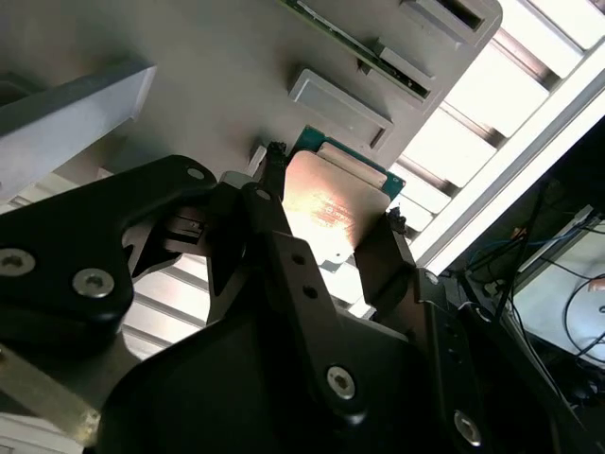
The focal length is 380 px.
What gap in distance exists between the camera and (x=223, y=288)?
102 millimetres

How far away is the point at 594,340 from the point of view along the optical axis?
1.331 m

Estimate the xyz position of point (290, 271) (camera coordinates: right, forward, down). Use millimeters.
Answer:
(-2, 80, 10)

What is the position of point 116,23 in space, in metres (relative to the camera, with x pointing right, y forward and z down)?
(-0.093, 0.187, -0.102)

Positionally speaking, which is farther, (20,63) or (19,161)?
(20,63)

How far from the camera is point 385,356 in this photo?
82 mm

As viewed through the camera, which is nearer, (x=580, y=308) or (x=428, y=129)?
(x=428, y=129)

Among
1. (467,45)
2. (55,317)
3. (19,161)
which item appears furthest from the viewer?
(467,45)

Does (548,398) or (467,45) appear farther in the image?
(467,45)

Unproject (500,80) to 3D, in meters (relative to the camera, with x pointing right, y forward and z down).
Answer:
(0.110, 0.206, -0.080)

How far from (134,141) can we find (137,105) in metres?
0.023

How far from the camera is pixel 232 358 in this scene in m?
0.067

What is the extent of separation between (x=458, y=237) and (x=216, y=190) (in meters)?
0.204

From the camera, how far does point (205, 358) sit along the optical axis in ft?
0.210

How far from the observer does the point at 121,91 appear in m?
0.174

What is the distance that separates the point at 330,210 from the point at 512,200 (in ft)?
0.530

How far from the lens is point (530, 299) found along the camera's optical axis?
1.224 metres

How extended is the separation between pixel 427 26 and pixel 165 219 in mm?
163

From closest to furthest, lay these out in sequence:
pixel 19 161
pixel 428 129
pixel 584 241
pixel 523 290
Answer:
pixel 19 161 < pixel 428 129 < pixel 584 241 < pixel 523 290

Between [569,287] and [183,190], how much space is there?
142.7 centimetres

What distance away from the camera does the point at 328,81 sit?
0.199m

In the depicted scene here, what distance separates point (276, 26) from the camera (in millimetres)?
187

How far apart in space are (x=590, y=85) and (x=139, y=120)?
0.254 m
